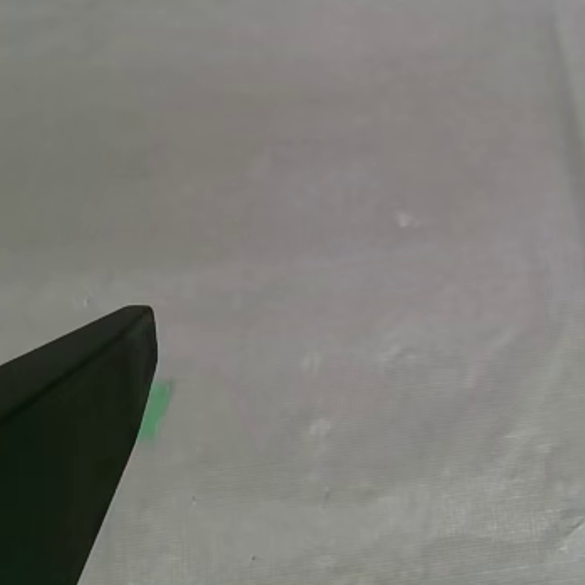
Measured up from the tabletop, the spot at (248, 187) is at 0.0 centimeters.
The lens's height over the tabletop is 23.8 centimeters.
